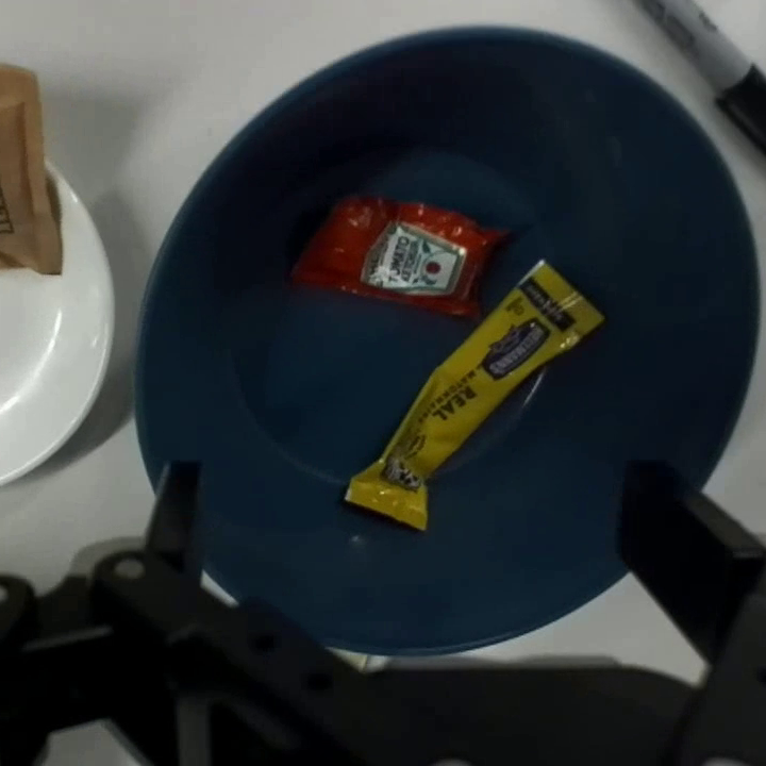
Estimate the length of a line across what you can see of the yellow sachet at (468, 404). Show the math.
Real size ~ 10.2 cm
Endpoints: (376, 512), (570, 286)
Size in pixels = sqrt((570 - 376)**2 + (512 - 286)**2) = 298 px
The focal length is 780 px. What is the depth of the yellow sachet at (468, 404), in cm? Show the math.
Distance from the camera = focal length * real size / size in pixels = 780 * 10.2 / 298 = 26.7 cm
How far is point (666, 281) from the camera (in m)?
0.246
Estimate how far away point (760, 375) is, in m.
0.312
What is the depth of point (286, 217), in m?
0.249
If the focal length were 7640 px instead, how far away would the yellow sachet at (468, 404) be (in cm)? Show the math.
Distance from the camera = focal length * real size / size in pixels = 7640 * 10.2 / 298 = 261.5 cm
